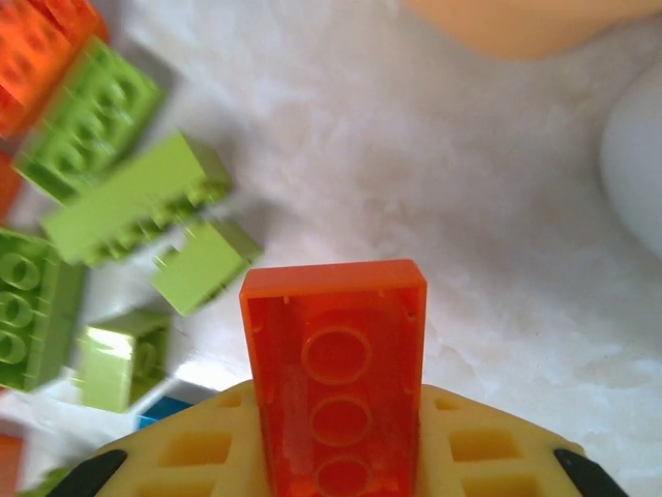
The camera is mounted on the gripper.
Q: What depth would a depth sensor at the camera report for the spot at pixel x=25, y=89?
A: 15.8 centimeters
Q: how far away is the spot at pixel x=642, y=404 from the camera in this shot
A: 16.9 centimeters
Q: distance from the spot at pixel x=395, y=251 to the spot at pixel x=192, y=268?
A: 8.1 centimeters
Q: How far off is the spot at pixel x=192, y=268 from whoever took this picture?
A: 14.6 centimeters
